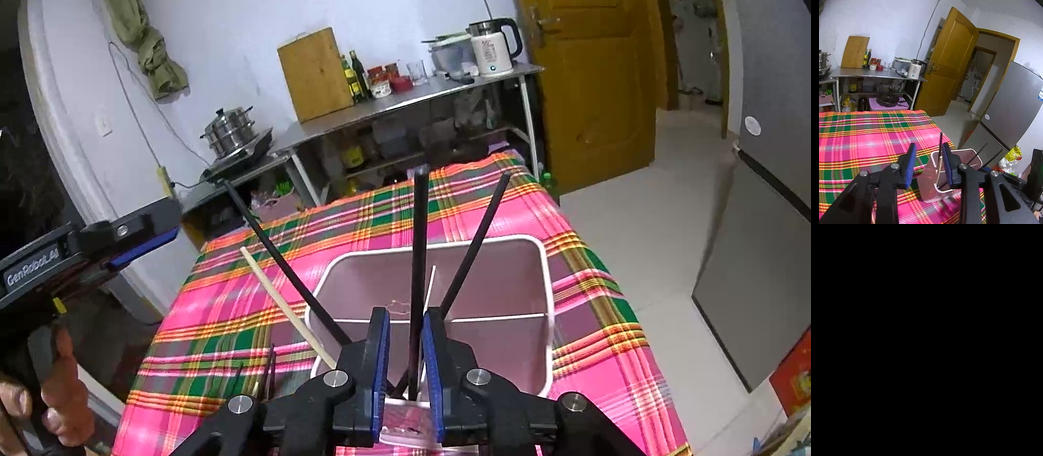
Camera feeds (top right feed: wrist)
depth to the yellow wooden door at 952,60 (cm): 153
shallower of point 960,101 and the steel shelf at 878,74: steel shelf at 878,74
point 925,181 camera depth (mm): 236
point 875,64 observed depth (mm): 1163
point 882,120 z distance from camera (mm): 470
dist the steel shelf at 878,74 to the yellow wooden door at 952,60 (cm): 113
